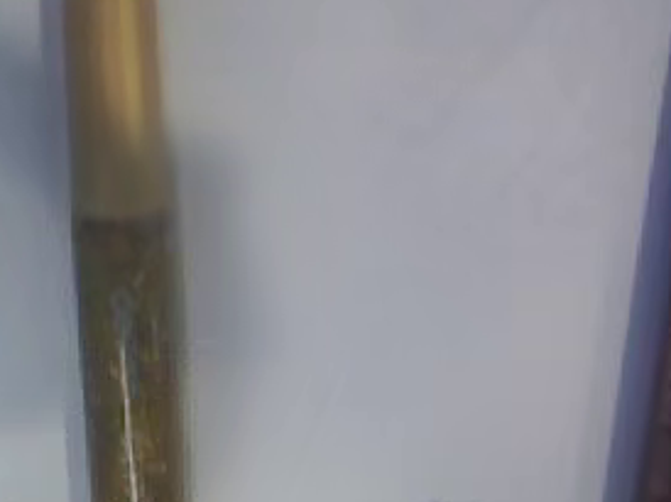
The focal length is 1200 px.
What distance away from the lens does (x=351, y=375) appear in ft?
0.611

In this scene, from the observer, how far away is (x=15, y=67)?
16.3 cm

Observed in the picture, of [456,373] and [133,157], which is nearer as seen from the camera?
[133,157]

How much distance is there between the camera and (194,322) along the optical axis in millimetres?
178

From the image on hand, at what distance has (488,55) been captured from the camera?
0.582ft

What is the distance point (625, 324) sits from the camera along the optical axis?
0.636ft

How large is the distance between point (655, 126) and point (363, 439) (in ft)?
0.210

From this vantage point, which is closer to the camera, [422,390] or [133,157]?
[133,157]

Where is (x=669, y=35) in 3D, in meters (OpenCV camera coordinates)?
(0.048, -0.031, 0.182)

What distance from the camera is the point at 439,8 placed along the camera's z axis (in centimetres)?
17.4

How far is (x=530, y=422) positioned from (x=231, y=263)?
5.5 cm

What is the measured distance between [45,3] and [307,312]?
0.059 metres

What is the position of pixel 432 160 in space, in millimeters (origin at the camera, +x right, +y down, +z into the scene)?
(14, -13, 180)

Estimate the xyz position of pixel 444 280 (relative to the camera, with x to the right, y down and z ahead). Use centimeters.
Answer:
(1.6, 0.4, 18.5)

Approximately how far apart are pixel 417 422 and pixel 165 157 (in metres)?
0.060

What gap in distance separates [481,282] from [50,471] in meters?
0.072

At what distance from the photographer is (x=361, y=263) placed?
0.596ft

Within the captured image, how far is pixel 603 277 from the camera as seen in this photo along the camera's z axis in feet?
0.626

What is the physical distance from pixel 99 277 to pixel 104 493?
3.4 cm

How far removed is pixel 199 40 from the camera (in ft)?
0.550

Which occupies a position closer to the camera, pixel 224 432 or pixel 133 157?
pixel 133 157
